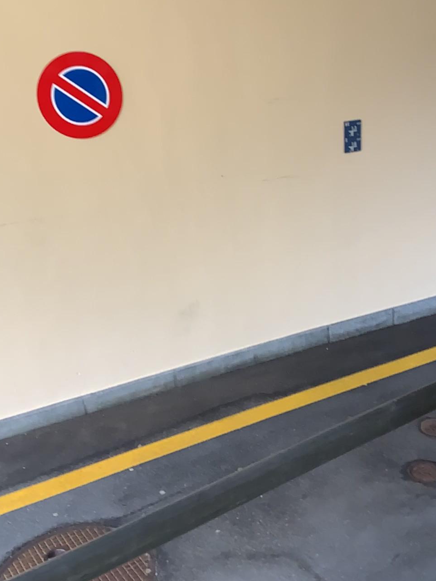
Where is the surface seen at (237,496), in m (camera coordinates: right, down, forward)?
(0.02, 0.26, 0.92)

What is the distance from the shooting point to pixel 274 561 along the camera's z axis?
344cm

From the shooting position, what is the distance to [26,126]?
414 centimetres

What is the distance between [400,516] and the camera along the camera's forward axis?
3624mm

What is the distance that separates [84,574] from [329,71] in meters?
4.45

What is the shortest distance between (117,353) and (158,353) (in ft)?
0.95

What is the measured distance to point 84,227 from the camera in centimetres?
448

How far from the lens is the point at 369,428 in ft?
3.57

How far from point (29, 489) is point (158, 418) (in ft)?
3.08

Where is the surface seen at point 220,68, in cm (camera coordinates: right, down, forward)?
(1, -141, 451)

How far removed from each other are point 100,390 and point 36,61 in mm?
2143

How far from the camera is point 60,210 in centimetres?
439

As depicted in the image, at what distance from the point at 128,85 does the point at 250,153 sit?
0.96 meters

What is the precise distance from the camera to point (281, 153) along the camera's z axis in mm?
4887

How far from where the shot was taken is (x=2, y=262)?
14.2 feet

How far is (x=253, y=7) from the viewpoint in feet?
14.7

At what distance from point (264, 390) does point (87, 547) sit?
4.17 metres

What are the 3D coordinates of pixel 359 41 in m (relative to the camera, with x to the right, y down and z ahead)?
(0.97, -1.71, 4.80)
